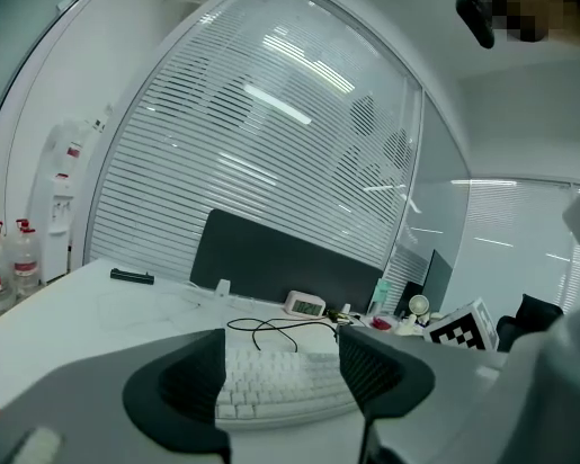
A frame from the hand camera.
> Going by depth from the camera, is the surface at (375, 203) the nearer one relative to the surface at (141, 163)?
no
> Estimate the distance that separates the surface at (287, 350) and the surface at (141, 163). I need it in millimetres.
approximately 655 millimeters
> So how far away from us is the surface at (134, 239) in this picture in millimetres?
approximately 406 millimeters
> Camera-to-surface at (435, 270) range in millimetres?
approximately 809 millimeters
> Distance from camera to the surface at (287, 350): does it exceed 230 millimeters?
yes
